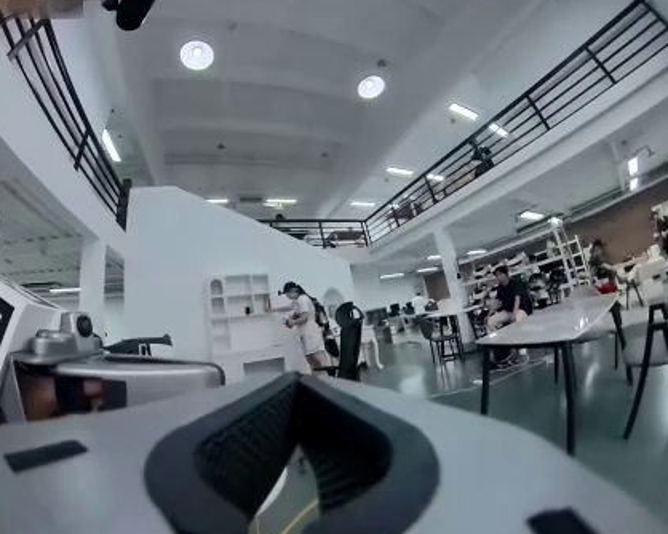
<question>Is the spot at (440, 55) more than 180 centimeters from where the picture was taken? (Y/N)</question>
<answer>Y</answer>
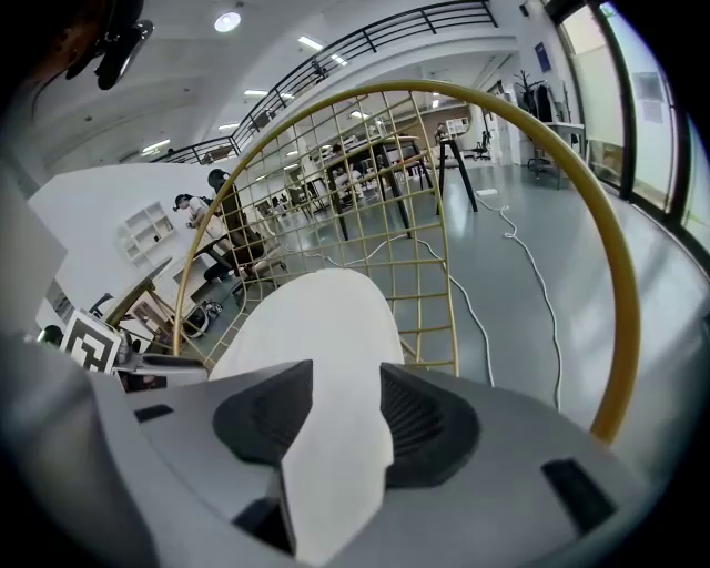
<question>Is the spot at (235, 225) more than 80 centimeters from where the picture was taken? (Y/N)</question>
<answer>Y</answer>
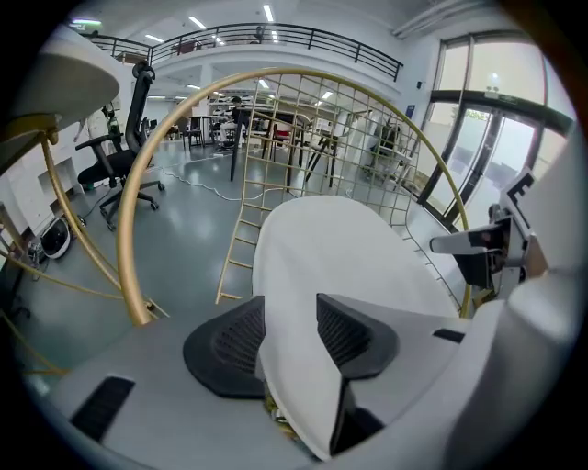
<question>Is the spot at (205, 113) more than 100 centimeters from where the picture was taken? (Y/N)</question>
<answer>Y</answer>
